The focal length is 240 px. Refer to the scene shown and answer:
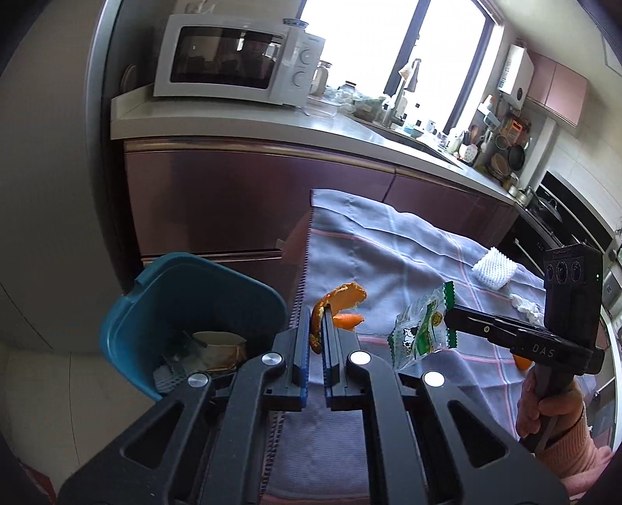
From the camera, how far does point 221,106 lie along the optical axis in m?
0.451

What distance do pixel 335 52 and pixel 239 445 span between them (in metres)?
1.327

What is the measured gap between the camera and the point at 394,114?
1024 mm

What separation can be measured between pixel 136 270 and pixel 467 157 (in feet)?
6.638

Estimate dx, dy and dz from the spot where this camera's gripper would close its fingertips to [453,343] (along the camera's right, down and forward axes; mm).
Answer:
(117, 44, 34)

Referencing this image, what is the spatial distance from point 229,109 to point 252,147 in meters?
0.124

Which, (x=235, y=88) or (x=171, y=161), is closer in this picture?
(x=171, y=161)

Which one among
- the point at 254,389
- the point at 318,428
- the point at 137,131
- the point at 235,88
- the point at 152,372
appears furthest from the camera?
the point at 235,88

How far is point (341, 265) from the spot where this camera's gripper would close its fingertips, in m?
0.154

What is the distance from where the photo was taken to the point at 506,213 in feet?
4.300

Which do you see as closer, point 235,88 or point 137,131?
point 137,131

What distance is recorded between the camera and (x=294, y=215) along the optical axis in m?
0.622

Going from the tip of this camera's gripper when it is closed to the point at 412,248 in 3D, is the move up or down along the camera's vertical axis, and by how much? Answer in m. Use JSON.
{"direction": "up", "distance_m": 0.038}

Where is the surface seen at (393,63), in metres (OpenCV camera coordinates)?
(0.446, -1.068, 0.990)

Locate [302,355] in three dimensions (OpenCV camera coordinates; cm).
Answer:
(-0.5, 3.9, 8.2)

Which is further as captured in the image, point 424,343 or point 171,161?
point 171,161

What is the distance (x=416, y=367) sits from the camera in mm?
200

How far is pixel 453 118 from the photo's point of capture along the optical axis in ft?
4.668

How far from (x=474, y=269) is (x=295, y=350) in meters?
0.426

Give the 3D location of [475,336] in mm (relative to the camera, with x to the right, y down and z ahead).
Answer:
(221, 120, 258)

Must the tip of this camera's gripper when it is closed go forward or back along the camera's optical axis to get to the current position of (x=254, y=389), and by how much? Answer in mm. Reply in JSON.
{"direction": "back", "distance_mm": 69}

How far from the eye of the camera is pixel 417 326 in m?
0.184

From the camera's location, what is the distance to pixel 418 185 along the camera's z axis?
2.400ft

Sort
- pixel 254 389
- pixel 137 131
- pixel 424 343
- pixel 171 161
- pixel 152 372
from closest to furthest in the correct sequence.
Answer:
pixel 254 389
pixel 424 343
pixel 152 372
pixel 137 131
pixel 171 161

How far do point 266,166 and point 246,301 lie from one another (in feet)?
1.034

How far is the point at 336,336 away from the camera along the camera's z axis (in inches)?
3.72

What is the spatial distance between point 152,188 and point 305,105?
1.744 feet
